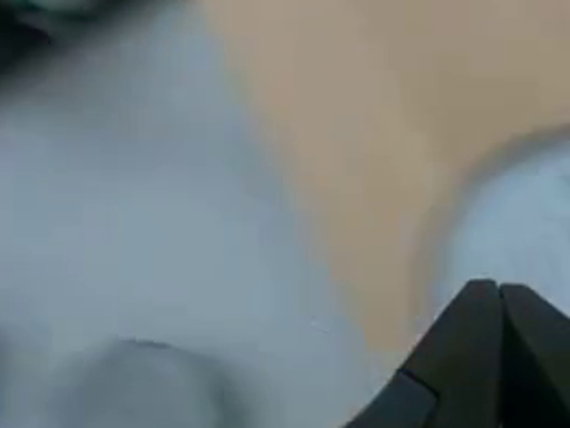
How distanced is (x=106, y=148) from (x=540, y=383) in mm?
443

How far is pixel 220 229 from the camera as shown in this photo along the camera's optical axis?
0.433 m

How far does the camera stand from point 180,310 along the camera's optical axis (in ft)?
1.401

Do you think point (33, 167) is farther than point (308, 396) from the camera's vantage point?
Yes

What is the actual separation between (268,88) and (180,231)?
195 mm

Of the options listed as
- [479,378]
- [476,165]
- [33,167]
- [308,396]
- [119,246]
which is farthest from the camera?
[33,167]

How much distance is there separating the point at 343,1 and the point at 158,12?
27.3 centimetres

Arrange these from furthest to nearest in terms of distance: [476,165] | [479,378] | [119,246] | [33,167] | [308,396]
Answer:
1. [33,167]
2. [119,246]
3. [308,396]
4. [476,165]
5. [479,378]

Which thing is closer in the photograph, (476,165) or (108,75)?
(476,165)

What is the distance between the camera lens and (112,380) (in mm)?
431

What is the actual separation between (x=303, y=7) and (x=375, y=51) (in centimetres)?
3.7

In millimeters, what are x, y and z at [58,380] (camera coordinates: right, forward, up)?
(-126, 445, -95)

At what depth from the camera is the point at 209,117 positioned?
0.463 meters

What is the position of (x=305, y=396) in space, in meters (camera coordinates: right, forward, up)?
(0.013, 0.380, -0.095)

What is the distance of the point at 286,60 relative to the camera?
0.871 ft

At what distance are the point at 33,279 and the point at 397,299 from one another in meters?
0.316

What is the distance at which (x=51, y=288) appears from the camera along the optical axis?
1.539 ft

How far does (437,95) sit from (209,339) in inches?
8.99

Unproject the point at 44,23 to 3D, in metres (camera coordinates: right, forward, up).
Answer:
(-0.151, 0.495, 0.124)

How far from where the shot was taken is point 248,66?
0.894ft

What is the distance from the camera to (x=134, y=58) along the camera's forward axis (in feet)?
1.649

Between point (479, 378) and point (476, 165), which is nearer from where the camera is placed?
point (479, 378)

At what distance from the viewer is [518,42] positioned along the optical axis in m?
0.230
